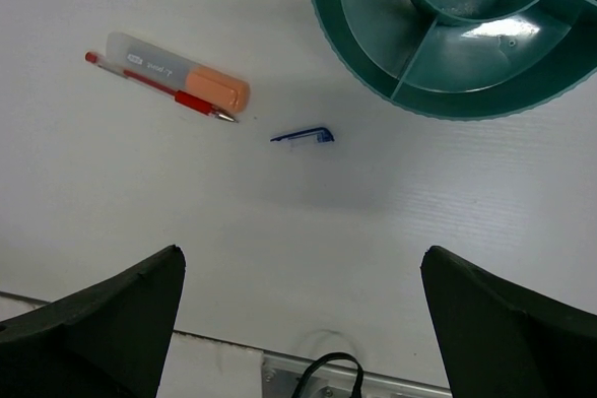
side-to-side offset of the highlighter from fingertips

left by 12 cm

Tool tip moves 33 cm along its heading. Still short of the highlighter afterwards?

no

